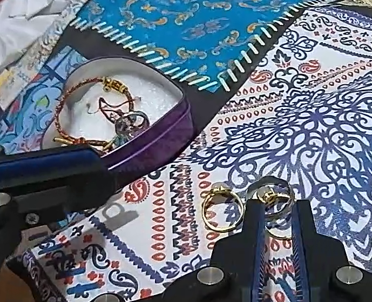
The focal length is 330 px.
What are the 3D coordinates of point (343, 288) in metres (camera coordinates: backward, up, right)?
(-0.070, -0.034, 0.036)

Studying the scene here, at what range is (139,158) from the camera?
0.649ft

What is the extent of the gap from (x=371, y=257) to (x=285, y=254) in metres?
0.036

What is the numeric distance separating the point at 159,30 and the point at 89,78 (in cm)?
9.1

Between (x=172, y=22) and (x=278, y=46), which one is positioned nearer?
(x=278, y=46)

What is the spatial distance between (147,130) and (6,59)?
61.8 cm

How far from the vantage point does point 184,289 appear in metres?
0.078

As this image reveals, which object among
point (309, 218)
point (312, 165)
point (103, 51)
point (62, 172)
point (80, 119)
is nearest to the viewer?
point (309, 218)

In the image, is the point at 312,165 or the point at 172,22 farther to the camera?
the point at 172,22

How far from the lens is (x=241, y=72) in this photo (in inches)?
9.76

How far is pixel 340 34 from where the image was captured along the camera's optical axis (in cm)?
24.6

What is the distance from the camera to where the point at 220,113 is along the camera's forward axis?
23.2 cm

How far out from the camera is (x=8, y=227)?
100mm

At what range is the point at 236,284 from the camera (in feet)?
0.262

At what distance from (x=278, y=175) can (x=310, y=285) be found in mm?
77

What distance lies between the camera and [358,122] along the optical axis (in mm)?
150

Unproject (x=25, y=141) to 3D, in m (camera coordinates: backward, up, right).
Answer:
(-0.249, 0.005, -0.132)
